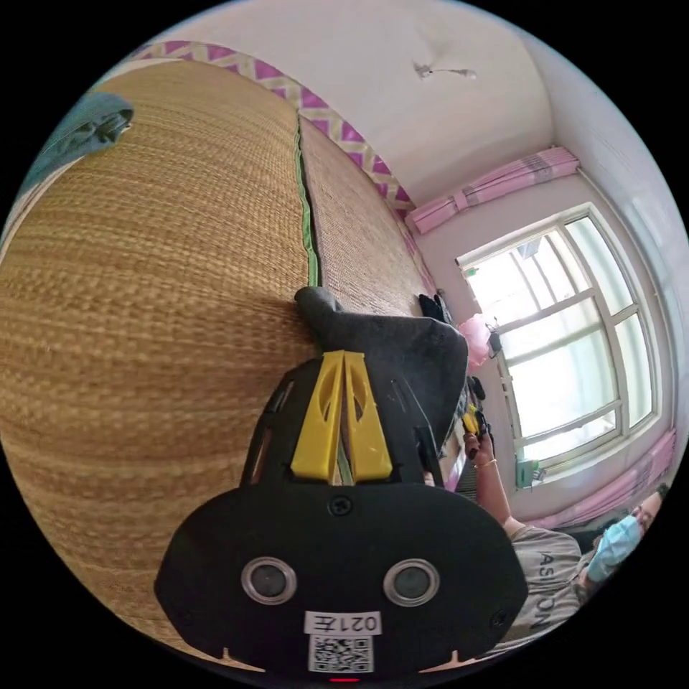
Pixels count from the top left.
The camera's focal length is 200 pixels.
Input: Measure the straight-line distance from the surface at (433,215) to the surface at (238,216). Report lengths in m. Round it.
Output: 2.9 meters
Input: Measure the straight-line distance from the surface at (204,262) to the surface at (456,218). Report lengths in m. Round it.
Output: 3.2 meters
Input: Measure the straight-line distance from the surface at (476,273) to the surface at (490,317). Report lengths in m. Round it.
Output: 0.6 meters
